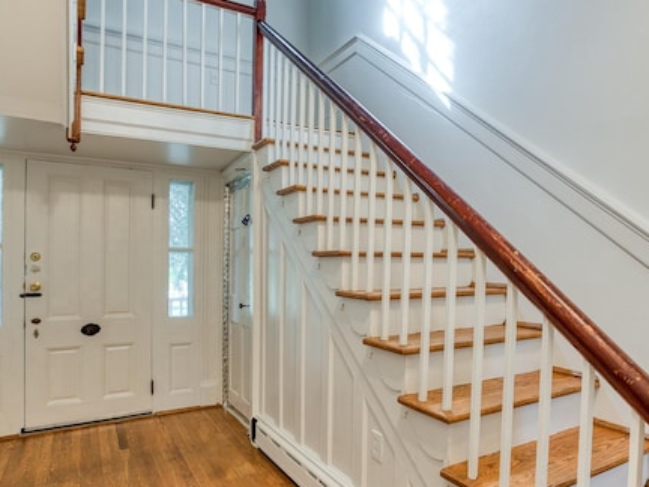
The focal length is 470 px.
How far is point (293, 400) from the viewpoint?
8.81 ft

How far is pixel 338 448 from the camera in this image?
219 centimetres

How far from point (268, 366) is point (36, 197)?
2.04 meters

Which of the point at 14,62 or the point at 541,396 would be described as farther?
the point at 14,62

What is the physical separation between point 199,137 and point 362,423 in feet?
6.76

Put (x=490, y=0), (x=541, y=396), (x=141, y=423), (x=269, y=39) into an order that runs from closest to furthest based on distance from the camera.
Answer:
1. (x=541, y=396)
2. (x=490, y=0)
3. (x=269, y=39)
4. (x=141, y=423)

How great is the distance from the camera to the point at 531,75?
2282 millimetres

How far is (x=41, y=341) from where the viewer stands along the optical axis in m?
3.50

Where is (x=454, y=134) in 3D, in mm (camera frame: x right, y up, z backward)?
(764, 630, -2695)

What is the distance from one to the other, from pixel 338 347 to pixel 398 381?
49cm

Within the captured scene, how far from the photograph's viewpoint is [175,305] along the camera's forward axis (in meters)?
3.88

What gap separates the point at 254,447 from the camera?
10.1 feet

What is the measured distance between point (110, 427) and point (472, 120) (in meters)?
3.30

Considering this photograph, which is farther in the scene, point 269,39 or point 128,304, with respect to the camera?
point 128,304

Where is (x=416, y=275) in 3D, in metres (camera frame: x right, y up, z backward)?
(0.46, -0.16, -2.25)

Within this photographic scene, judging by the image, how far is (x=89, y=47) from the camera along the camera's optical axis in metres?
3.83

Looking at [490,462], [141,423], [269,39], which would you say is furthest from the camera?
[141,423]

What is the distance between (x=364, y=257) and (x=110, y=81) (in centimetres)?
282

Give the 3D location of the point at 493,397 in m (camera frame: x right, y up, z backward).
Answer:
(0.63, -0.58, -1.66)

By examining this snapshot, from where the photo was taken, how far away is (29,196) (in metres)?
3.50

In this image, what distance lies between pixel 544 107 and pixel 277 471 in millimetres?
2477

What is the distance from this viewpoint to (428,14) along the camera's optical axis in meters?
2.98

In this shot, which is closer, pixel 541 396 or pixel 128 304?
pixel 541 396
